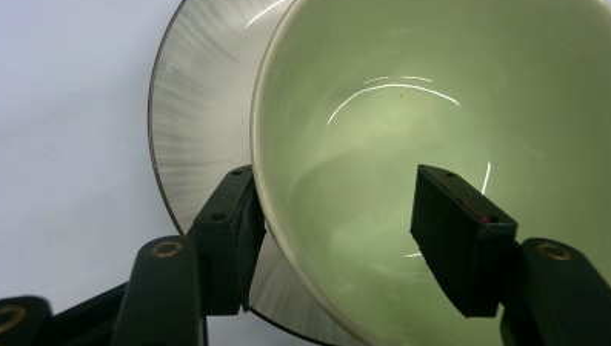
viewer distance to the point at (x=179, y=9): 13.1 cm
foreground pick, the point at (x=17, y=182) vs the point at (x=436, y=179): the point at (x=436, y=179)
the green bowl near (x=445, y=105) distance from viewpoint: 14.7 cm
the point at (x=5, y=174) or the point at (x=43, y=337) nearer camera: the point at (x=43, y=337)
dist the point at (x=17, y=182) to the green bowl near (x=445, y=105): 18.4 cm
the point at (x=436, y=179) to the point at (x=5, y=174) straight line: 16.5 cm
